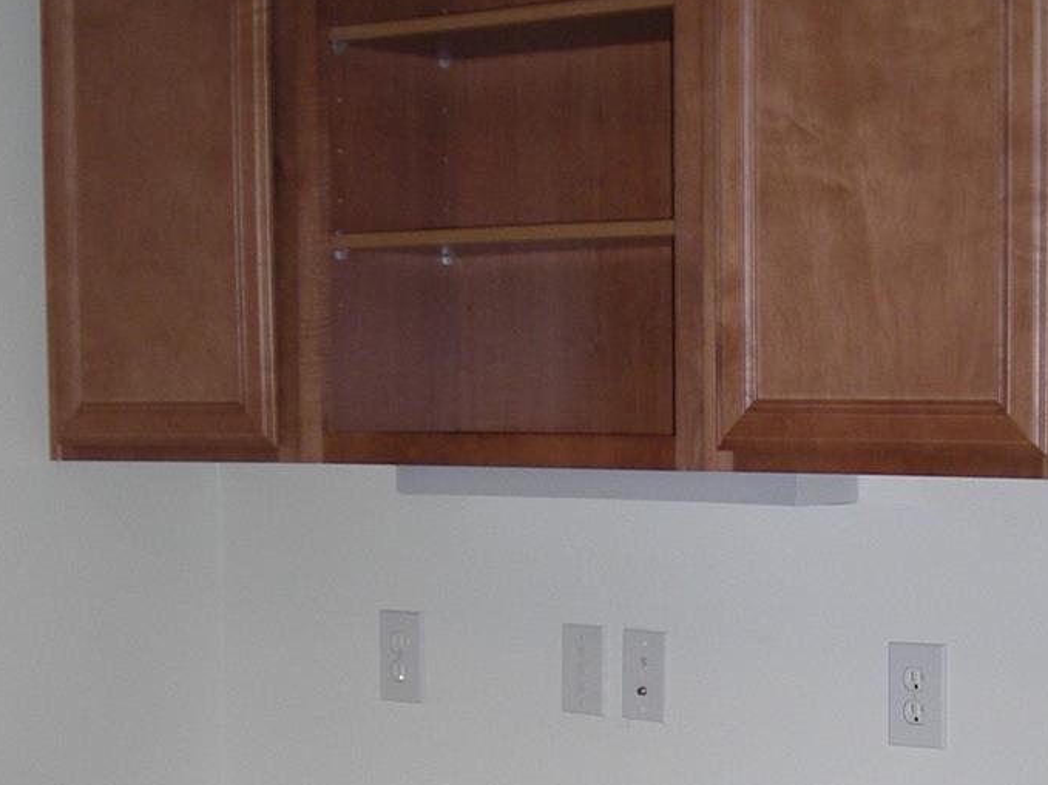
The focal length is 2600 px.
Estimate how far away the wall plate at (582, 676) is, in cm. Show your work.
Edges: (582, 624), (582, 716)
Actual span ~ 12.1 cm
Span in the image = 716 - 624 = 92 px
Distance from the camera = focal length * actual span / span in the image = 2600 * 12.1 / 92 = 342.0 cm
